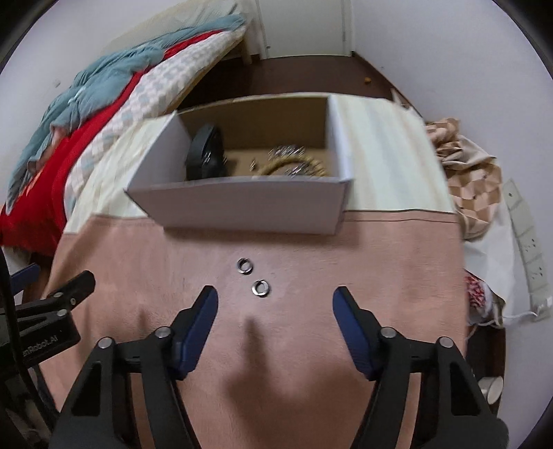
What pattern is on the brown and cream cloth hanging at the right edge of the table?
A checkered pattern
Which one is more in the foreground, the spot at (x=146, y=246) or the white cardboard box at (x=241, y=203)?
the white cardboard box at (x=241, y=203)
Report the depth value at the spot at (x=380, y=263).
162 mm
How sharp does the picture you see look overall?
The image is somewhat soft and slightly blurry, without much fine detail.
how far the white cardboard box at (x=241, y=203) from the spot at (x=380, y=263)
121 mm
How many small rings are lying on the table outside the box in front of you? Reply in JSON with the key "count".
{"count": 2}
